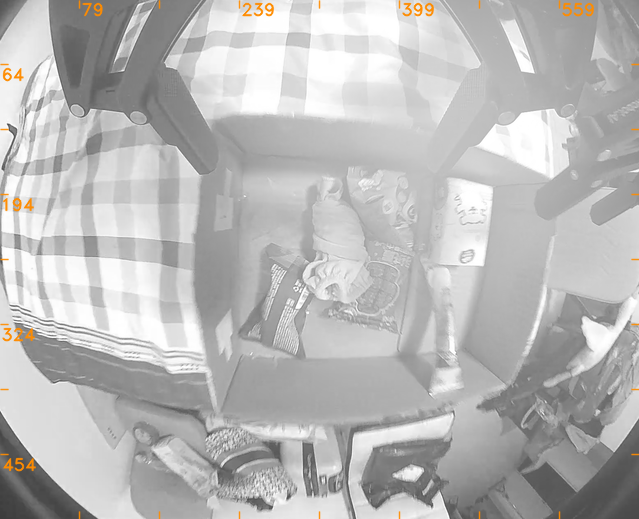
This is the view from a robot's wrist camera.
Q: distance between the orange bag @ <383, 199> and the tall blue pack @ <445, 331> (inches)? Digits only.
6.2
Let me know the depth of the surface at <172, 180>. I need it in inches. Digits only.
9.7
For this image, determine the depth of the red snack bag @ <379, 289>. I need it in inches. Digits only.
10.4
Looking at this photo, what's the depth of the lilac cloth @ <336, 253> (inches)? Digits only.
8.6
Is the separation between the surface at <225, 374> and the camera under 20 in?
Yes.
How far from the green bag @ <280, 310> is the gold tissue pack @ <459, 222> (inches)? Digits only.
7.9
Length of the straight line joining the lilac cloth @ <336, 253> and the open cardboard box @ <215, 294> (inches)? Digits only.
4.4
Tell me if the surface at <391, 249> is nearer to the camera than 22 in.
Yes.
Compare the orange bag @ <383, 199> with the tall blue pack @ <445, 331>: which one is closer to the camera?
orange bag
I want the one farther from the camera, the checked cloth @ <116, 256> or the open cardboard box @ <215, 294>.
checked cloth
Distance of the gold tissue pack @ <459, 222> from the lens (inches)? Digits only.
9.1
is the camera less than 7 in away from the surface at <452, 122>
Yes.
